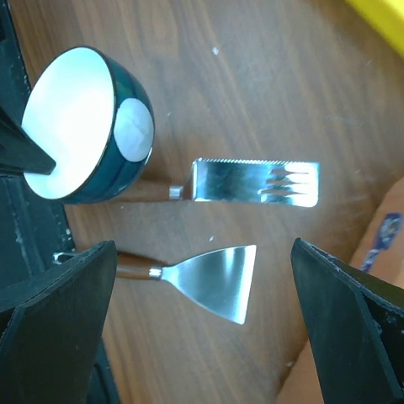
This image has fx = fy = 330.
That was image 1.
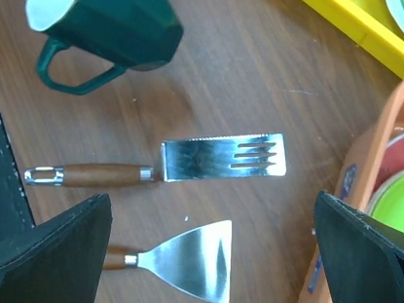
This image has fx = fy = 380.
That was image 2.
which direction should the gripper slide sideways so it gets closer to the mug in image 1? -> left
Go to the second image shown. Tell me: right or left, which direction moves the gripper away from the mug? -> right
